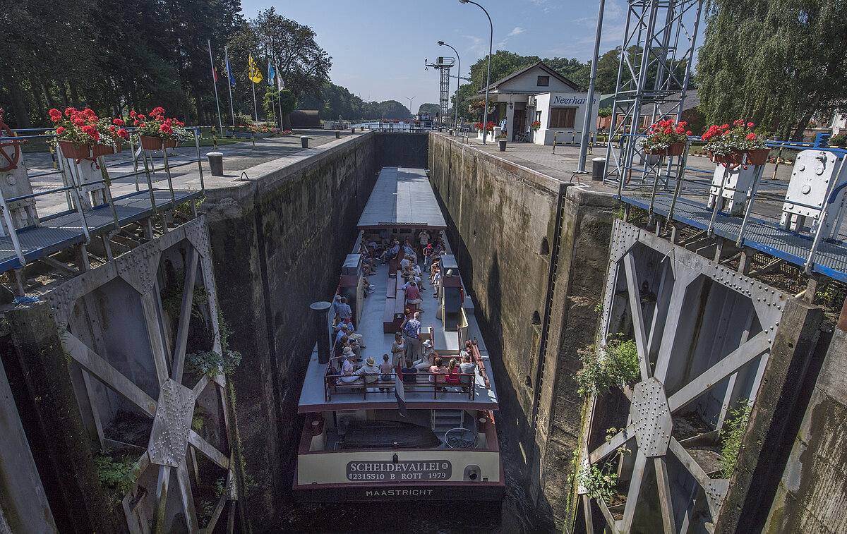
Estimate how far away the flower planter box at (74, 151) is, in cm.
482.4
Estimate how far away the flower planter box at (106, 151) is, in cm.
505.9
